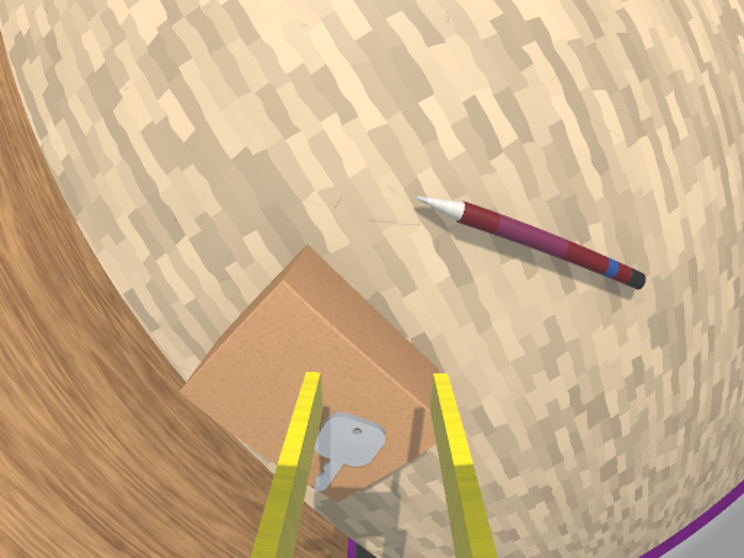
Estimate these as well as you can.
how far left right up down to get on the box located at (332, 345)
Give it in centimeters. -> 1.7 to the left; 0.1 up
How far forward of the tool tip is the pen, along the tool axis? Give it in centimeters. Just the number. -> 7.0
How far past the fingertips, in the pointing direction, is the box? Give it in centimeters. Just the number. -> 2.6
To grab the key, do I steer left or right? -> left
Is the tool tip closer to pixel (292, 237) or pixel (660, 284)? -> pixel (292, 237)
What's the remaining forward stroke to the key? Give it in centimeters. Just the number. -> 2.3
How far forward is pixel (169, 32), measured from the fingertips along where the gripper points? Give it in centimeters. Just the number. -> 7.6
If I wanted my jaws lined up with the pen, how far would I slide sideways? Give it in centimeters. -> 7.7 to the right
